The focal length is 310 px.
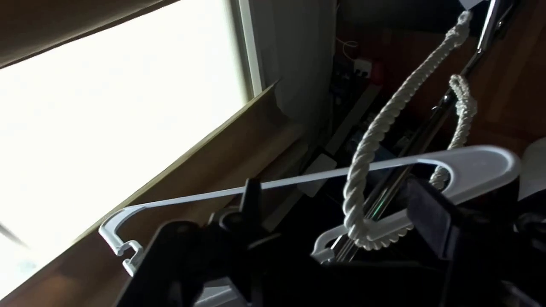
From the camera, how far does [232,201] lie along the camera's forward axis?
112.6 cm

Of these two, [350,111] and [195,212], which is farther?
[350,111]

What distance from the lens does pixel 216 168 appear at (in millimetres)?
1101

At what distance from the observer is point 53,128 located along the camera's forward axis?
0.719 metres

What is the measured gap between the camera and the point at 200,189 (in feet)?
3.519

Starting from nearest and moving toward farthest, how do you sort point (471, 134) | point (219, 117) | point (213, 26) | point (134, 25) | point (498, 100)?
point (134, 25) < point (213, 26) < point (219, 117) < point (498, 100) < point (471, 134)

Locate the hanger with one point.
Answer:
[481, 166]

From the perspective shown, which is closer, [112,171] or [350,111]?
[112,171]

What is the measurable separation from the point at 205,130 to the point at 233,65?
25.7 centimetres

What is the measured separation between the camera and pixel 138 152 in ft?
3.020

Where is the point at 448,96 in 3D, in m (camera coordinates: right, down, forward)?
(0.283, -0.096, 0.512)

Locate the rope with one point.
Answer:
(376, 127)

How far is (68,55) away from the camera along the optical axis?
0.689m

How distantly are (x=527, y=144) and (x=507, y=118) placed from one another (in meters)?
0.164

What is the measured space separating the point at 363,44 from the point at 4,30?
1.518 m

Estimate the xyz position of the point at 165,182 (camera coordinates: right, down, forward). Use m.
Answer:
(-0.332, 0.084, 0.944)

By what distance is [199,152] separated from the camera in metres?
1.013

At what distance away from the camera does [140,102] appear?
34.46 inches

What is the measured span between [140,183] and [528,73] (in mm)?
1555
